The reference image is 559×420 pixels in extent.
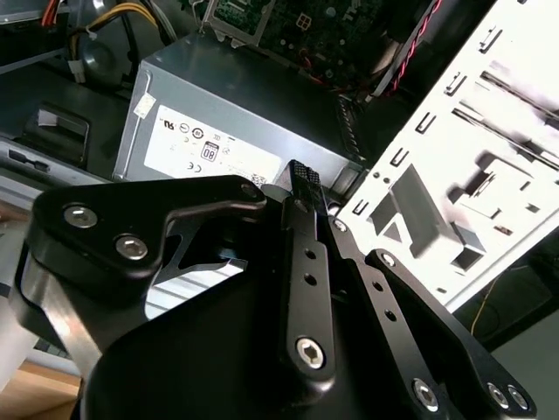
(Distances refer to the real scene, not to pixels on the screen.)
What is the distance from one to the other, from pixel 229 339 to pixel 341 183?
16.1cm

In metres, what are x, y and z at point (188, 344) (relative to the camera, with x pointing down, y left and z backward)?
(0.025, 0.017, -0.063)

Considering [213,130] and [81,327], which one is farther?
[213,130]

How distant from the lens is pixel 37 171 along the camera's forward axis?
21.2cm

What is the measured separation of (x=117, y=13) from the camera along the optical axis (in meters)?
0.26

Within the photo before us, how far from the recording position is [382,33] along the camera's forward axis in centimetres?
23.8

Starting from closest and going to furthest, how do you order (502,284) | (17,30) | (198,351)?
1. (198,351)
2. (17,30)
3. (502,284)

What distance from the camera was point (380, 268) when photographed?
0.11 m

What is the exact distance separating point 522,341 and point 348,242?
2112 mm

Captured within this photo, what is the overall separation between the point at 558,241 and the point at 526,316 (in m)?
0.49

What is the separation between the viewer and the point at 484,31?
0.15 meters

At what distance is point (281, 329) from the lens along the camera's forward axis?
6.6 cm

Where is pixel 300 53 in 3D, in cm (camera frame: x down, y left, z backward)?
(-13.7, -1.9, -30.6)

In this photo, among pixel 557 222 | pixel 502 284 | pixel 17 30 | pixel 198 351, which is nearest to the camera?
pixel 198 351

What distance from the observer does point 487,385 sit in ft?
0.26

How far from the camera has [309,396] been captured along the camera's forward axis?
5.9cm

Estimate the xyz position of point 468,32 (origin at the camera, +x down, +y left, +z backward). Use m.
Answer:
(-0.082, -0.089, -0.160)

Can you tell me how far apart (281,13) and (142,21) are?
4.97 inches

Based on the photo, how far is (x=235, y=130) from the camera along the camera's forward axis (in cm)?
20.1

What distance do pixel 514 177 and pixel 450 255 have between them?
0.565 feet

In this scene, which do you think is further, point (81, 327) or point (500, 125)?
point (500, 125)

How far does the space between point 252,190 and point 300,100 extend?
163 millimetres

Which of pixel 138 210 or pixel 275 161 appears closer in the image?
pixel 138 210
